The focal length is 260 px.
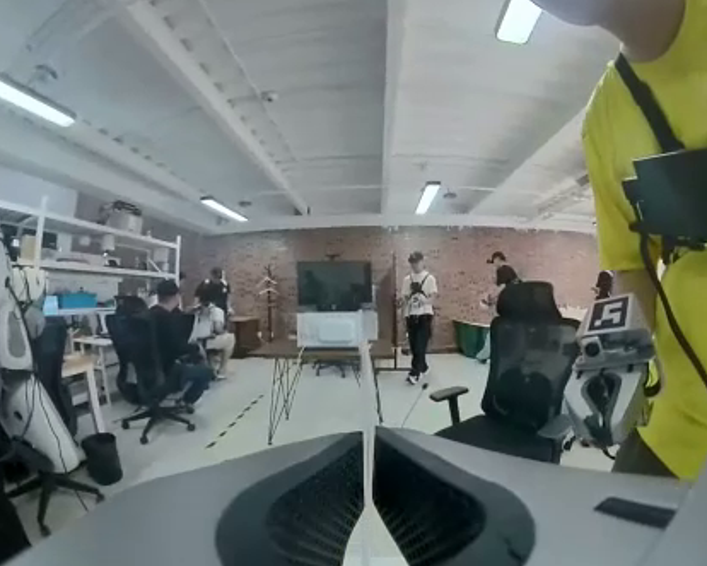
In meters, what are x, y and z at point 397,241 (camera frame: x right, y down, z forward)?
(0.814, -0.779, 4.803)

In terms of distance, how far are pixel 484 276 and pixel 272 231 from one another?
421.9 cm

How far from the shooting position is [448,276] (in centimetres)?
468.4

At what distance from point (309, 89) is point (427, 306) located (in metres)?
2.679

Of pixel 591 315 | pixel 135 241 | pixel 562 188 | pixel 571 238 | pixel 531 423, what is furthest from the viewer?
pixel 571 238

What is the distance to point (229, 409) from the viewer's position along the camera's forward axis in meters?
2.320

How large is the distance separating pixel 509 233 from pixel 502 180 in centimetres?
180.6

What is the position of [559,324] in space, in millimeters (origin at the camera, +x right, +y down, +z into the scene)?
(928, 176, 961)

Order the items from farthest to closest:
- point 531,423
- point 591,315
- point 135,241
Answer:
point 135,241, point 531,423, point 591,315

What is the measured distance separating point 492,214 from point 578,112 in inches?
126.37

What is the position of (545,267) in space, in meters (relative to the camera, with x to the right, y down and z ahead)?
(3.900, -0.361, 4.501)

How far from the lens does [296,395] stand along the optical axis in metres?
2.744

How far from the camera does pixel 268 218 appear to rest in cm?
500.7

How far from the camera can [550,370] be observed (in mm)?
966

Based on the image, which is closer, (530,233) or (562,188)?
(562,188)

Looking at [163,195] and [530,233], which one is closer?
[163,195]

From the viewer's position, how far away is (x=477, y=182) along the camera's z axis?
3.682 meters

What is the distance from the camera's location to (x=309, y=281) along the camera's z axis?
4.162 metres

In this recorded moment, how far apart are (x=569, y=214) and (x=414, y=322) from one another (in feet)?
13.951

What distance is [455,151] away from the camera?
2.896m

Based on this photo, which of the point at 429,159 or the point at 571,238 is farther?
the point at 571,238

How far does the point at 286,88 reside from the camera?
1.930m

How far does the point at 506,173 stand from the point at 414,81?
2025 mm
